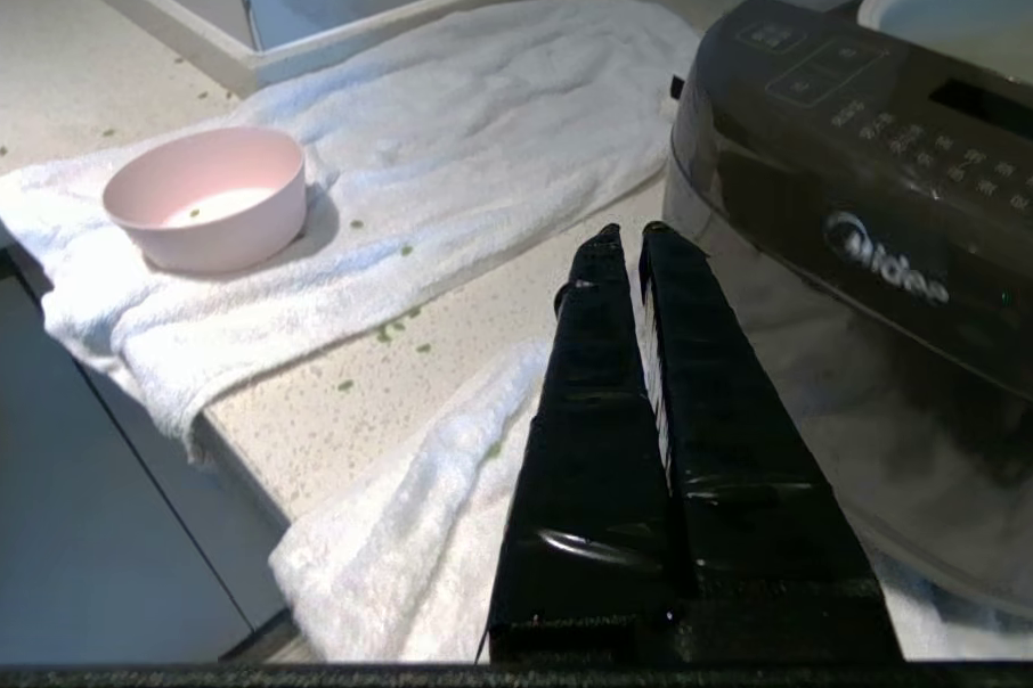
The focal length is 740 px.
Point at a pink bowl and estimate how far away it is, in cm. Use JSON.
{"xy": [204, 197], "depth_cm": 49.8}
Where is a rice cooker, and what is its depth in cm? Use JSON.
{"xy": [970, 258], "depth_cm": 19.0}
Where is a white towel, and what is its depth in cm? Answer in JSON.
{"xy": [490, 121], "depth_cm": 59.7}
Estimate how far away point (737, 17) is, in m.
0.279
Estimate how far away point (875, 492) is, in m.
0.255
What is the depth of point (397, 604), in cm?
29.3
